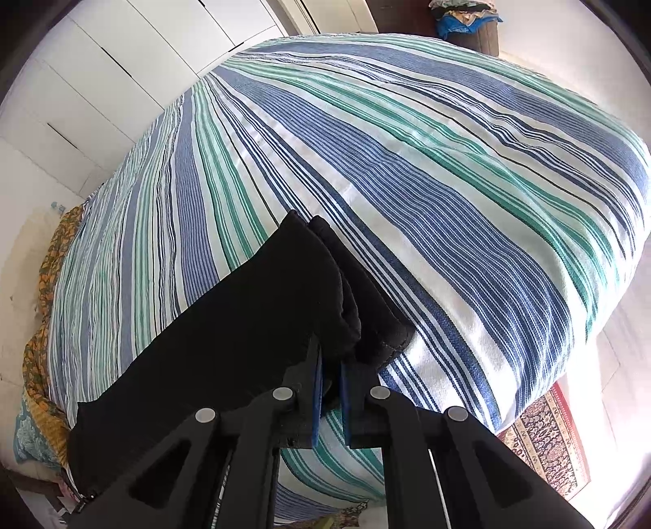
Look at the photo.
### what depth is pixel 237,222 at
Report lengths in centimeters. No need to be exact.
27 cm

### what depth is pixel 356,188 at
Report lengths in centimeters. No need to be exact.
22 cm

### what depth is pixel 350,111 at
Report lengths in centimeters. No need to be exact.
28 cm

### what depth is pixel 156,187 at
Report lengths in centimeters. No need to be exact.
44 cm

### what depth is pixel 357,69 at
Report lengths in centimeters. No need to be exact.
32 cm

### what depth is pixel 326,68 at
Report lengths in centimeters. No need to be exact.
36 cm

